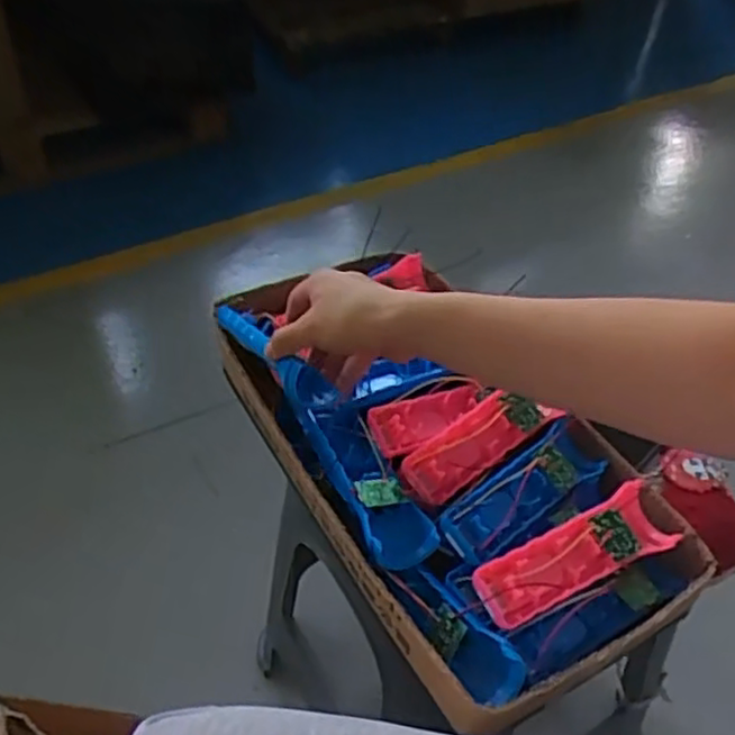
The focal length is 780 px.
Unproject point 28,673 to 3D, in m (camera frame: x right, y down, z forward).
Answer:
(-0.569, 0.515, 1.314)

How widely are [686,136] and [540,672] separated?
2109 mm

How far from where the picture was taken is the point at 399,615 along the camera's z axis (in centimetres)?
50.9

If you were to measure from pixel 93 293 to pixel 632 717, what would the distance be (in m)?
1.56

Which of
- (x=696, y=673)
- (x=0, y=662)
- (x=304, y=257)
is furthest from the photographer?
(x=304, y=257)

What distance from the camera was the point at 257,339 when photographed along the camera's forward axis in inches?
25.33

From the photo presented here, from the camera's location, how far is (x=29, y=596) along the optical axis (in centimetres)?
135.3

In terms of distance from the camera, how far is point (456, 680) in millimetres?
473

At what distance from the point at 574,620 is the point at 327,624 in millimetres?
672

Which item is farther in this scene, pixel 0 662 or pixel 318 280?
pixel 0 662

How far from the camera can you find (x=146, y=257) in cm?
190.7

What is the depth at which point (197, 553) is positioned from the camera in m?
1.38

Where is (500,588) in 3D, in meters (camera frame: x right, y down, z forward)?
(0.087, 0.144, 0.508)

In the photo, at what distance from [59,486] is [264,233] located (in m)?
0.89

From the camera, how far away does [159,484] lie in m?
1.38

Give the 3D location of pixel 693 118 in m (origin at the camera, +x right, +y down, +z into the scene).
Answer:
(0.956, -0.729, 2.288)

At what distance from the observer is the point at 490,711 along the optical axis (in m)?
0.46

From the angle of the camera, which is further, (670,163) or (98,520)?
(670,163)

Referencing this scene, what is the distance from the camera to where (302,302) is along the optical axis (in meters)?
0.61

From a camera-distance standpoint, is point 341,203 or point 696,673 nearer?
point 696,673

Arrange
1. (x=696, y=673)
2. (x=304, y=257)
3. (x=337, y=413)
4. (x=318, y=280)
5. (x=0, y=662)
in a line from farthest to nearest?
(x=304, y=257) > (x=0, y=662) > (x=696, y=673) > (x=337, y=413) > (x=318, y=280)

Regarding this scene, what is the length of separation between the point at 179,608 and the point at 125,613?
0.09m

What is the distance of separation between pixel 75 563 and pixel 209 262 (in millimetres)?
829
